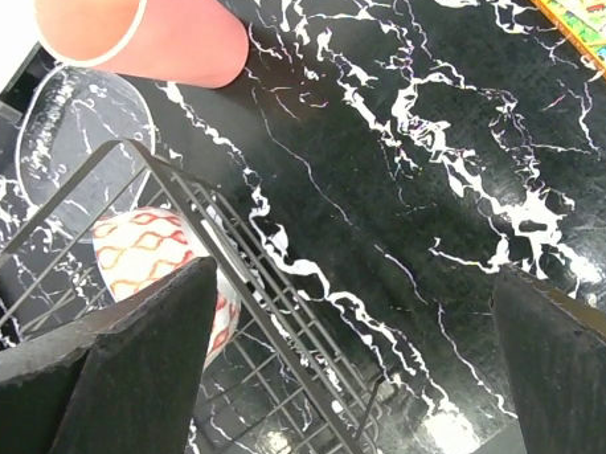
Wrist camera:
**From the camera's point of view, which way should the gripper move to get away from the pink plastic cup @ (119, 11), left or right?**
Right.

**Right or left: which direction should I push the pink plastic cup @ (119, 11) to widen its gap from the photo's centre line?**
Left.

